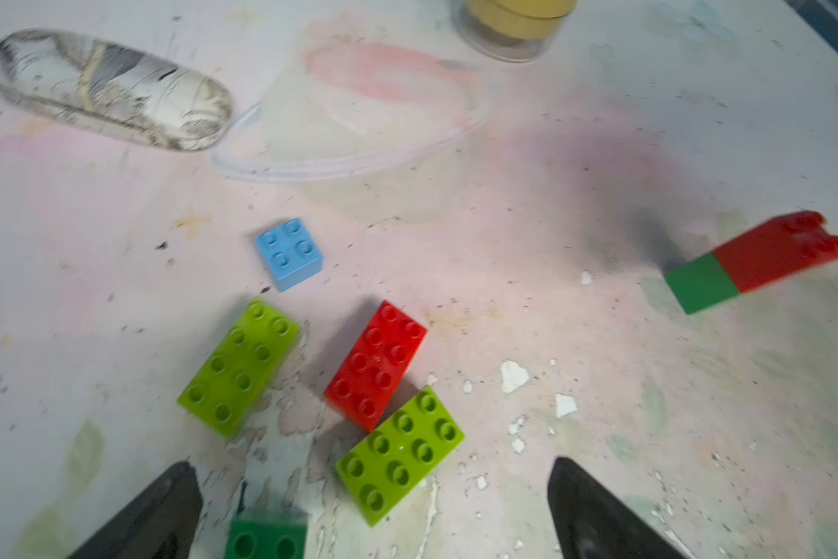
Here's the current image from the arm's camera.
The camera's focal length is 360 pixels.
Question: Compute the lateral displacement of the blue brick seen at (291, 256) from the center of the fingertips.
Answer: left by 4.9 cm

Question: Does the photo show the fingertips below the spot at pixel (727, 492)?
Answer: no

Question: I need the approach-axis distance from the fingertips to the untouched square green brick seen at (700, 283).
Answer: 15.3 cm

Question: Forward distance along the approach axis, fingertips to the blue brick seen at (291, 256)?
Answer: 13.5 cm

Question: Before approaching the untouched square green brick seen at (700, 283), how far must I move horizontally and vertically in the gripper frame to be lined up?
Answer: right by 22.7 cm / down by 3.9 cm

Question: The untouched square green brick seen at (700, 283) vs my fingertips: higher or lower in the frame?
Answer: higher

